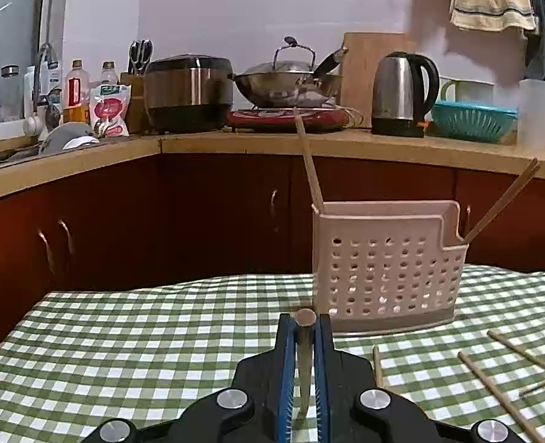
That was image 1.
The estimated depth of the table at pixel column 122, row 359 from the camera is 14.6 in.
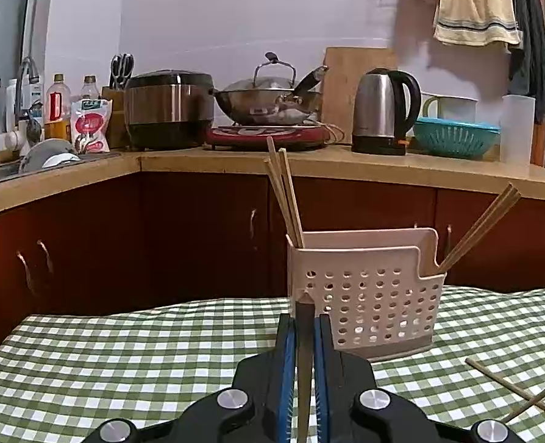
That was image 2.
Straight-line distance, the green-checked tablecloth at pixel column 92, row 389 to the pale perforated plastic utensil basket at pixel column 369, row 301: 12.8 in.
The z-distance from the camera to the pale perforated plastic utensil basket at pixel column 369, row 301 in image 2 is 15.5 in.
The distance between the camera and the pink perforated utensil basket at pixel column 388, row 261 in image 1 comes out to 15.4 in.
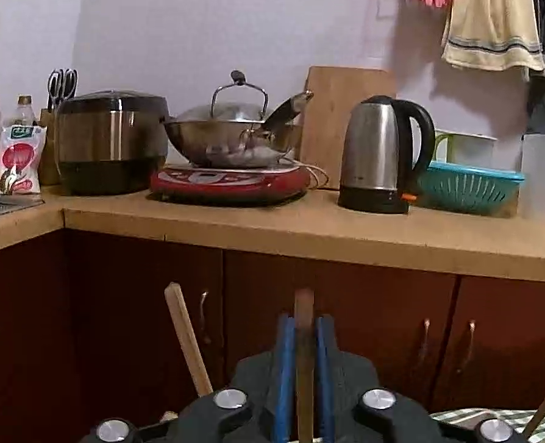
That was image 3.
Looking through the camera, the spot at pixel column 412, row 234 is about 21.9 in away.
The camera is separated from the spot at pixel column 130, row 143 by 31.6 in.
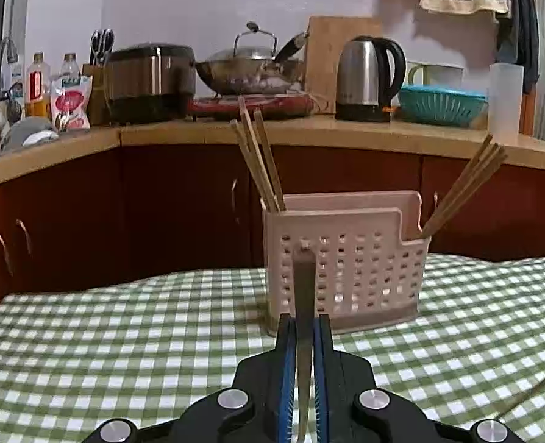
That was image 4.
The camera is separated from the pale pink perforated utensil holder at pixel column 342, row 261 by 15.0 in.
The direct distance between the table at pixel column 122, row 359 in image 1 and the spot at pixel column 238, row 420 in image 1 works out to 14.2 in.
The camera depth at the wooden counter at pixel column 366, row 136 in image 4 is 28.3 in.
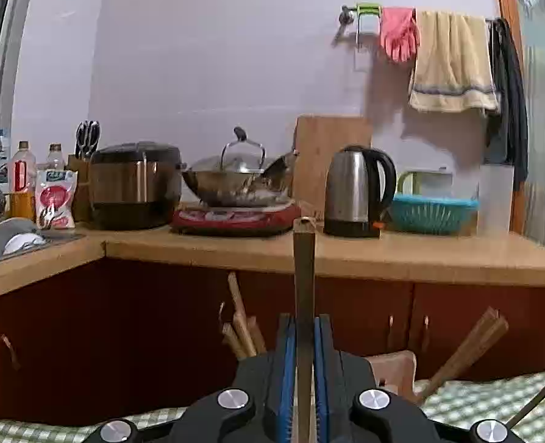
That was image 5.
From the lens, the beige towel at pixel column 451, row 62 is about 41.3 in away.
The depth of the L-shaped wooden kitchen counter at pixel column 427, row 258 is 28.0 in.
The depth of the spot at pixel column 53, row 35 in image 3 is 44.3 in.
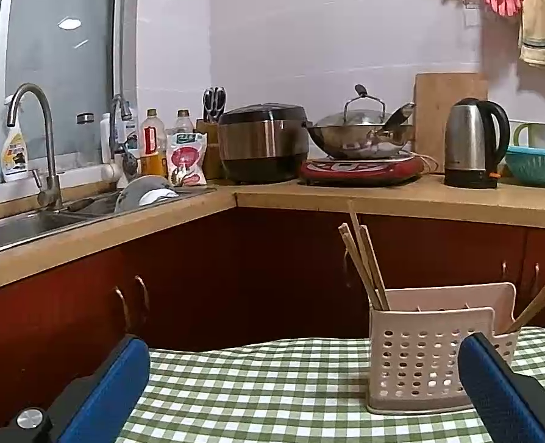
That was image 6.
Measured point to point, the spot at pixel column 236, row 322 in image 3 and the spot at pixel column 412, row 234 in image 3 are 12.5 in apart.
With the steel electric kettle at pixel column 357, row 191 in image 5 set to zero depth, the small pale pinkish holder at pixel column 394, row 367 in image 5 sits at -20.2 in.
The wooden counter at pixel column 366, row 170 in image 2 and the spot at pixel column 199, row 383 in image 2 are 21.3 in apart.
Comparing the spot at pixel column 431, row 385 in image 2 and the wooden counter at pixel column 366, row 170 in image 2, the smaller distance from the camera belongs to the spot at pixel column 431, row 385 in image 2.
